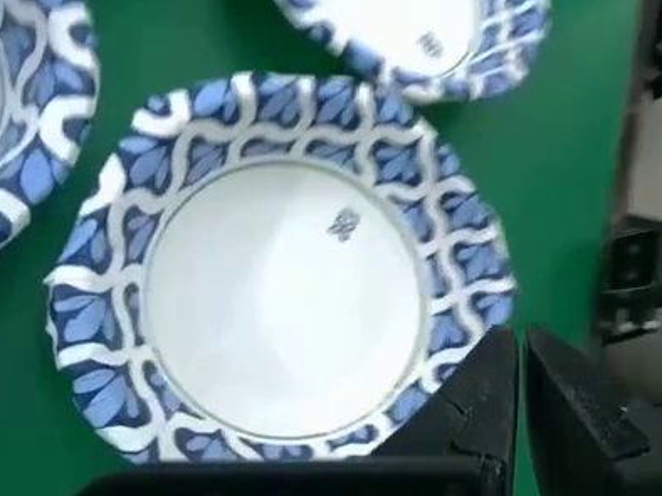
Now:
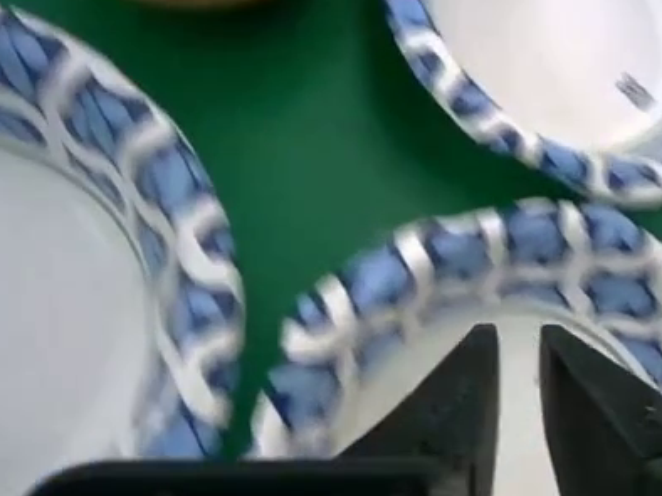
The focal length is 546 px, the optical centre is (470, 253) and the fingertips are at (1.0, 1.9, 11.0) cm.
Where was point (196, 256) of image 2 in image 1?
[65, 42]
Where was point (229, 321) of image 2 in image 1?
[89, 94]
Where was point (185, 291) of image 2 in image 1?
[49, 66]
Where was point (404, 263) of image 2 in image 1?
[235, 91]
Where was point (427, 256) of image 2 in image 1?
[254, 91]
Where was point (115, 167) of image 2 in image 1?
out of view
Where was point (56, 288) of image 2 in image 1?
out of view
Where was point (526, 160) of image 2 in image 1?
[333, 47]
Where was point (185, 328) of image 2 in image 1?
[48, 93]
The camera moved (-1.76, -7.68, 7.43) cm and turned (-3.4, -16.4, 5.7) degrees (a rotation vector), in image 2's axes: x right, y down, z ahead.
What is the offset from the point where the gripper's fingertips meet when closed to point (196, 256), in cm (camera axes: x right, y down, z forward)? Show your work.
Match in image 1: (65, 42)
Lens distortion: small
Corrected for the turn = (65, 42) rotated by (3.4, 16.4, -5.7) degrees = (247, 68)
Disparity in y = 68 − 256 = -188 px
Pixels from centre = 68 − 253 = -185 px
Depth = (focal length × move down − pixels from centre × move ahead) ÷ disparity = (546 × (-7.68) − (-185) × 7.43) ÷ (-188) = (-4193.28 − (-1374.55)) ÷ (-188) = -2818.73 ÷ (-188) = 15.0 cm
Right of the camera = (x − centre x) × depth ÷ focal length = (196 − 470) × 15.0 ÷ 546 = -7.5 cm
Down from the camera = (y − centre y) × depth ÷ focal length = (256 − 253) × 15.0 ÷ 546 = 0.1 cm
From the fingertips = (right, down, depth) − fingertips = (-7.5, 0.1, 15.0) − (1.0, 1.9, 11.0) = (-8.5, -1.8, 4.0) cm
Between the fingers? no
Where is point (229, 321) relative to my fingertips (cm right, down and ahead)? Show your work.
Match in image 1: (89, 94)
Lens distortion: small
Corrected for the turn = (89, 94) rotated by (3.4, 16.4, -5.7) degrees = (270, 110)
Disparity in y = 110 − 321 = -211 px
Pixels from centre = 110 − 253 = -143 px
Depth = (focal length × move down − pixels from centre × move ahead) ÷ disparity = (546 × (-7.68) − (-143) × 7.43) ÷ (-211) = (-4193.28 − (-1062.49)) ÷ (-211) = -3130.79 ÷ (-211) = 14.8 cm
Right of the camera = (x − centre x) × depth ÷ focal length = (229 − 470) × 14.8 ÷ 546 = -6.5 cm
Down from the camera = (y − centre y) × depth ÷ focal length = (321 − 253) × 14.8 ÷ 546 = 1.8 cm
From the fingertips = (right, down, depth) − fingertips = (-6.5, 1.8, 14.8) − (1.0, 1.9, 11.0) = (-7.5, -0.1, 3.8) cm
Between the fingers? no
